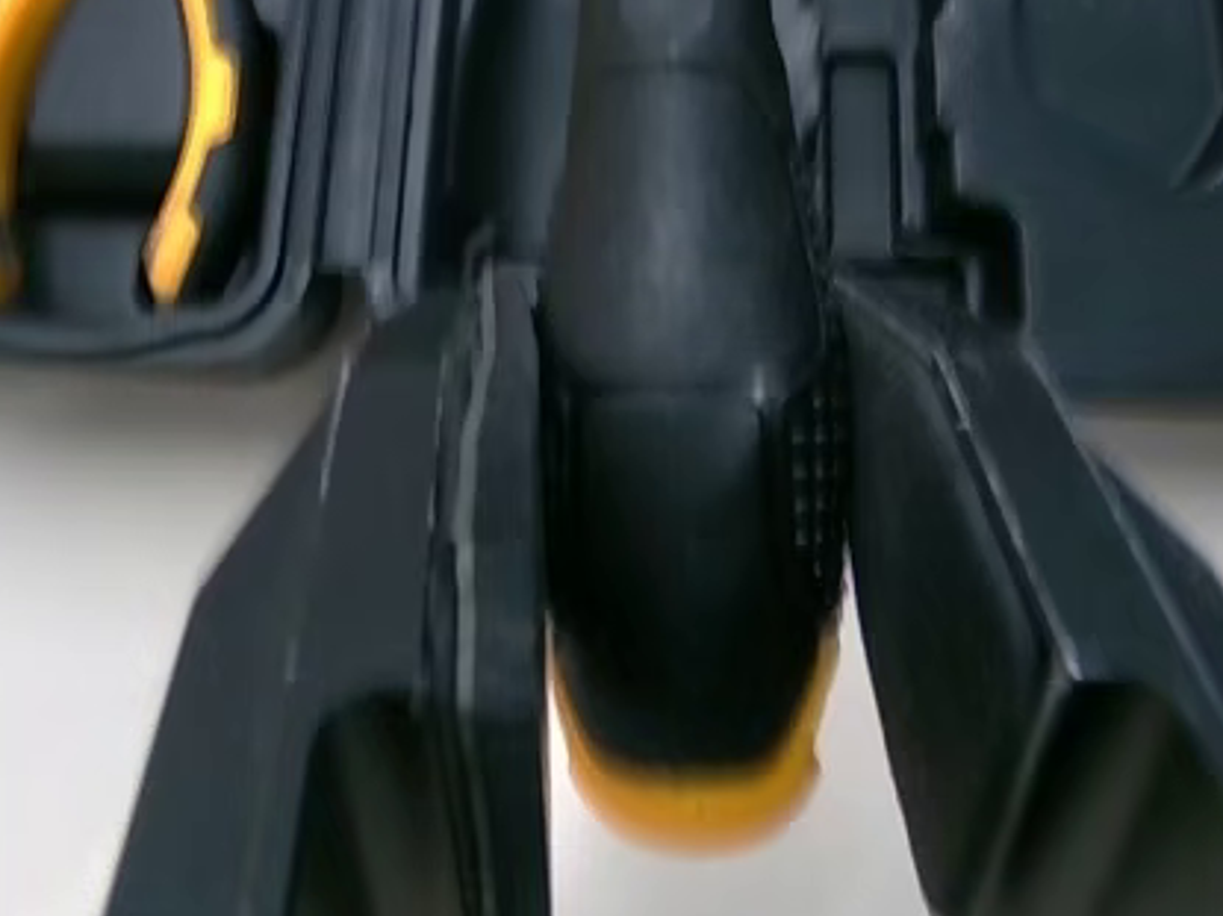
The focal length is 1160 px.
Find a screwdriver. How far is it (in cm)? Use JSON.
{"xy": [696, 446], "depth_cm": 7.6}
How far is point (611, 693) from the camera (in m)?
0.082
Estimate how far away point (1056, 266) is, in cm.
17.7
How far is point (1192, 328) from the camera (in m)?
0.173
